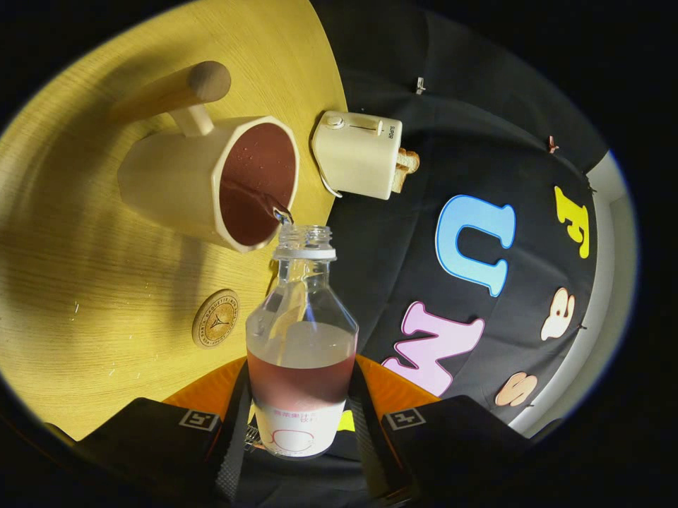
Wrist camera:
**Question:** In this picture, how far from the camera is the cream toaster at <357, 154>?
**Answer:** approx. 37.0 cm

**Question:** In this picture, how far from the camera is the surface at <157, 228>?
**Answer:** approx. 14.1 cm

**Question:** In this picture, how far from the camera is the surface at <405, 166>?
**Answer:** approx. 42.2 cm

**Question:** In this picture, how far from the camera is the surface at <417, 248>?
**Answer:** approx. 66.2 cm

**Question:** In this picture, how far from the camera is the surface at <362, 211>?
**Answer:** approx. 69.4 cm

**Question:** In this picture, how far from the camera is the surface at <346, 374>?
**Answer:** approx. 10.4 cm

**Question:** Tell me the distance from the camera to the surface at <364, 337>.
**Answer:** approx. 64.7 cm

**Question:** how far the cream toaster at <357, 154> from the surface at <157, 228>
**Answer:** approx. 33.9 cm

